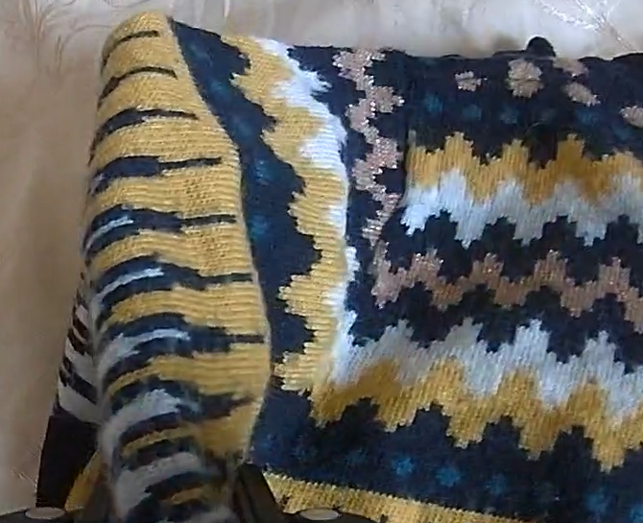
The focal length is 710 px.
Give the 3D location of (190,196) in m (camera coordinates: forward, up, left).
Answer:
(0.145, 0.014, 0.027)

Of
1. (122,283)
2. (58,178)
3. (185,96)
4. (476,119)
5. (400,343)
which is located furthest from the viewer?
(58,178)

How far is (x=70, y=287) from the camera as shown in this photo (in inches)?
9.53

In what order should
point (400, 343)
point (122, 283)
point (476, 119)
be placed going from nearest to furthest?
point (122, 283) → point (400, 343) → point (476, 119)

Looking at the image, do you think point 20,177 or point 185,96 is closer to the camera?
point 185,96

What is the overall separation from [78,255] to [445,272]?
0.132 m

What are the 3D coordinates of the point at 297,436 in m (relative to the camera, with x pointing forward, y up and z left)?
(0.178, -0.044, 0.005)

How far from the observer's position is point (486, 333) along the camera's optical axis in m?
0.185

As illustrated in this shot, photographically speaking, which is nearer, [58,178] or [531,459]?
[531,459]

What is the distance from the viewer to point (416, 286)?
19.6cm

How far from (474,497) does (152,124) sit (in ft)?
0.377

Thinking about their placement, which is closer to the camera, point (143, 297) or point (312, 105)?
point (143, 297)

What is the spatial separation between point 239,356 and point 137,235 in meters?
0.033

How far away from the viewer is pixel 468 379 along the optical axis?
0.587ft

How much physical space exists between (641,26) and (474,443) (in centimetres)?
19.2

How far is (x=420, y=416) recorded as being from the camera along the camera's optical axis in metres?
0.176

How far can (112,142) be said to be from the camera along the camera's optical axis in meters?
0.145

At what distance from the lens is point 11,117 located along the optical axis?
0.290 metres

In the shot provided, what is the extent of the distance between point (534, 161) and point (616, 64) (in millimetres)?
53

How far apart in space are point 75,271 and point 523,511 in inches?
6.72

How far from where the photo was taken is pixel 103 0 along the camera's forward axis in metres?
0.306

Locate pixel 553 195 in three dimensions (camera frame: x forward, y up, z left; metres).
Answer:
(0.200, 0.020, -0.068)

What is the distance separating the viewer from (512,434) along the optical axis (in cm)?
17.0
